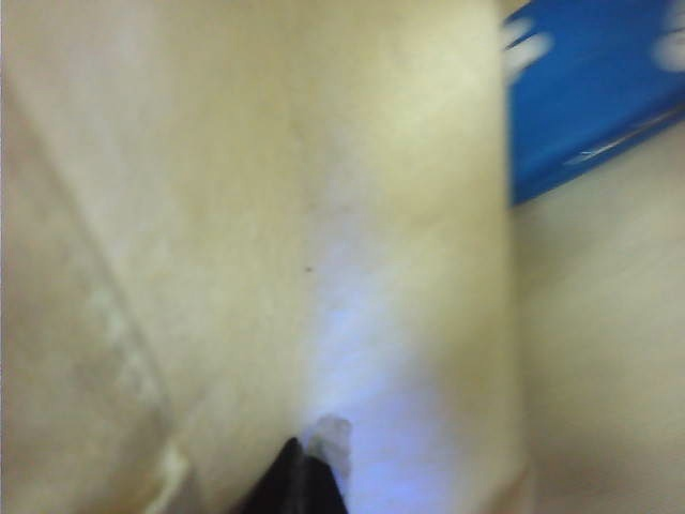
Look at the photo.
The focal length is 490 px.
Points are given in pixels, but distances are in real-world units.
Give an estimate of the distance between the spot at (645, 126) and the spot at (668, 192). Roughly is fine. 26 mm.
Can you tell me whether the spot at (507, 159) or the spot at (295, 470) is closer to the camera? The spot at (295, 470).
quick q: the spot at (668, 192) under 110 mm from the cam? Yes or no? No.
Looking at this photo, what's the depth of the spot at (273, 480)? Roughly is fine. 83 mm.
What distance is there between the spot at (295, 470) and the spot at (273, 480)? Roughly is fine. 4 mm.
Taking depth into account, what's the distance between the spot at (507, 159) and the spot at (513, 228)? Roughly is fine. 27 mm.
